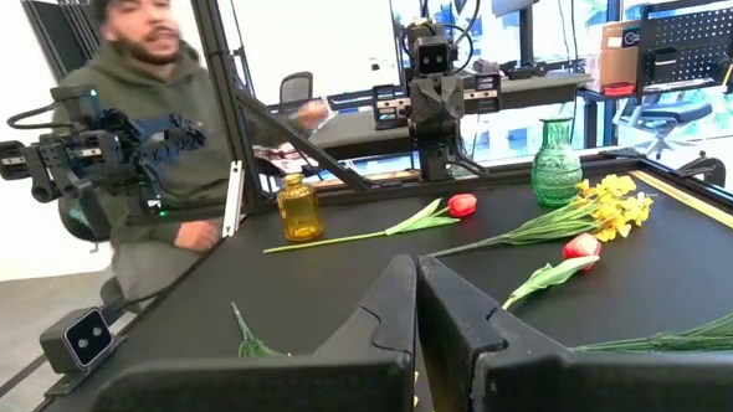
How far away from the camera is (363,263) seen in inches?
20.78

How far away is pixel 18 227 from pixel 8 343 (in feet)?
3.750

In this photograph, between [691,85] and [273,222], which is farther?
[691,85]

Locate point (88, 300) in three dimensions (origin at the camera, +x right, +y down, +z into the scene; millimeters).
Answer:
(-1597, 547, 2378)

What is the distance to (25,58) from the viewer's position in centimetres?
259.2

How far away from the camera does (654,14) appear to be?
6.338 feet

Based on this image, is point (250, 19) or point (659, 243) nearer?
point (659, 243)

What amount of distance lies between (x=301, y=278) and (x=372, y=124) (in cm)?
74.6

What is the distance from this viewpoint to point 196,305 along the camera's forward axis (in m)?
0.490

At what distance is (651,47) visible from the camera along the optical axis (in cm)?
197.9

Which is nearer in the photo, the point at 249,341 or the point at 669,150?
the point at 249,341

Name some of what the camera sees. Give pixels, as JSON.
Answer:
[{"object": "person", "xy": [167, 89]}]

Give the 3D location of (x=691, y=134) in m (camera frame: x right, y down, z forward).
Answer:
(2.550, -0.560, 3.025)

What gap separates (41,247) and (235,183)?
3.019 m

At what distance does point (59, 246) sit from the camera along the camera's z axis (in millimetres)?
2927

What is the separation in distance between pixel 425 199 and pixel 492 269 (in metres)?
0.279

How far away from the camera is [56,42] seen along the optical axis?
2.715 meters

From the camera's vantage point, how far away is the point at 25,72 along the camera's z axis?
2584 millimetres
